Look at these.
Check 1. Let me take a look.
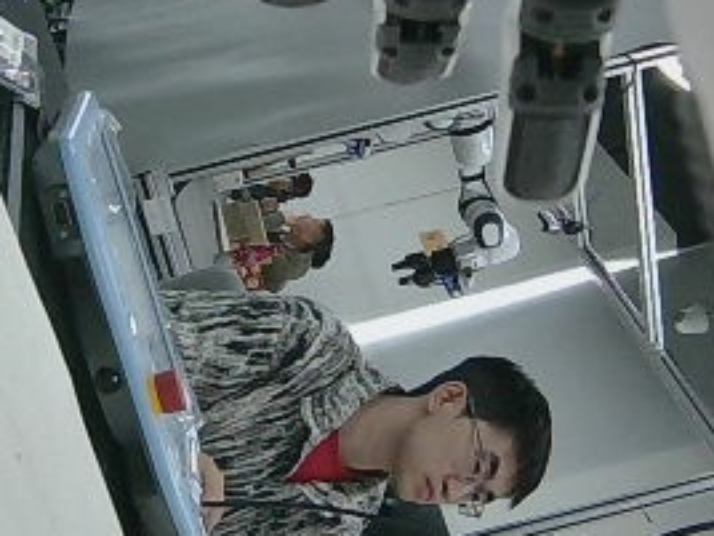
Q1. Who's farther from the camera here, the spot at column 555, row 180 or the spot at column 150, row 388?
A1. the spot at column 150, row 388

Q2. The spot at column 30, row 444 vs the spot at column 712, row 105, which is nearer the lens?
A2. the spot at column 712, row 105

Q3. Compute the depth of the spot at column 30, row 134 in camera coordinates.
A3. 793 millimeters

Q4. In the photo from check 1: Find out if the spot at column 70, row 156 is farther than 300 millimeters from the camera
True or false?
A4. true

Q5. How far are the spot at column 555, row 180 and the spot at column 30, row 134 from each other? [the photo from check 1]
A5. 636 millimeters

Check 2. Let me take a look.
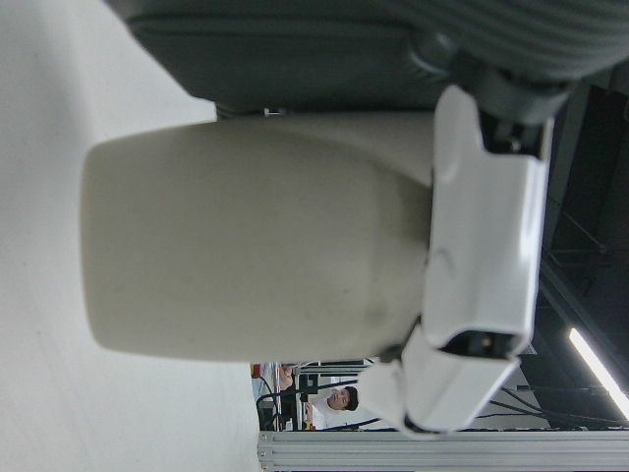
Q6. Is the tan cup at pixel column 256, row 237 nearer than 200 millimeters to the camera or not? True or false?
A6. true

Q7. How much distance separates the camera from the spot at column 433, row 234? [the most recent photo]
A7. 83 millimeters

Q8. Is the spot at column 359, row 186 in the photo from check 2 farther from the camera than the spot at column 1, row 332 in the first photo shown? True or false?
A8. false

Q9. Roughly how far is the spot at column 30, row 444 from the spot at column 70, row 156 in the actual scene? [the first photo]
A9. 257 millimeters

